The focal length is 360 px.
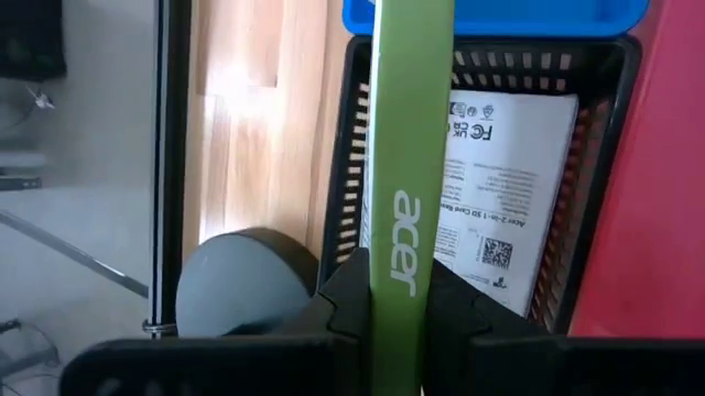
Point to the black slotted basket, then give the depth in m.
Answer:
(600, 188), 0.118 m

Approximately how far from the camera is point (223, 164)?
11.16 inches

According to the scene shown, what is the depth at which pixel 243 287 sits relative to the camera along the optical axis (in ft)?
0.793

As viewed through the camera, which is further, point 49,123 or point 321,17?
point 49,123

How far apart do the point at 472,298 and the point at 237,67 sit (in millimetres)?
261

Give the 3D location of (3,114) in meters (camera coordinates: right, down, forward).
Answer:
(-2.333, -0.584, 2.347)

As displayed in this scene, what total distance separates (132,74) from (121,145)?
34.8 centimetres

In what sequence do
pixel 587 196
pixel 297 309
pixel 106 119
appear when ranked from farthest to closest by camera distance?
1. pixel 106 119
2. pixel 297 309
3. pixel 587 196

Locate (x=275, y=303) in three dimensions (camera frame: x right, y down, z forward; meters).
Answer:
(-0.051, 0.064, 0.228)

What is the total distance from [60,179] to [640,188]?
263.4 centimetres

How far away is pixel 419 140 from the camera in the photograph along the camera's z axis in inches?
2.62

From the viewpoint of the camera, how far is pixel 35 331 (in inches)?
89.83

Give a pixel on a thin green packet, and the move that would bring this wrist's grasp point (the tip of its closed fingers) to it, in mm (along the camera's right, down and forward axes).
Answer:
(410, 165), offset (0, -26, -42)

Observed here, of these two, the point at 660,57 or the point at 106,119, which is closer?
the point at 660,57

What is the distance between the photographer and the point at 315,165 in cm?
23.9

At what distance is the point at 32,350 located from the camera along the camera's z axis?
2313 mm

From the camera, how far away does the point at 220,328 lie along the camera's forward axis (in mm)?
254

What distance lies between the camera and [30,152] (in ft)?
7.215

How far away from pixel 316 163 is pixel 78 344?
2531 millimetres
